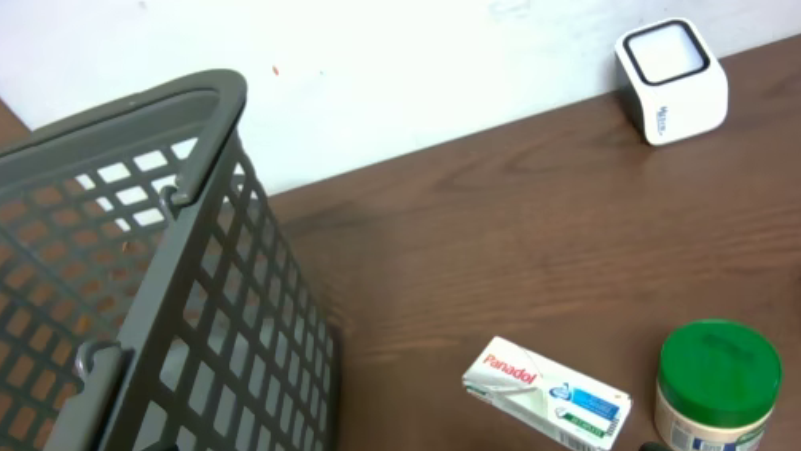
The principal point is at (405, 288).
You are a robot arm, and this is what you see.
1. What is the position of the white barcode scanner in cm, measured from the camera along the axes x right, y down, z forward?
(28.2, -21.6, 54.0)
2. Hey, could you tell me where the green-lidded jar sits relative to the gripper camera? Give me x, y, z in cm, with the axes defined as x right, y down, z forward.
(18.7, 5.1, 30.8)
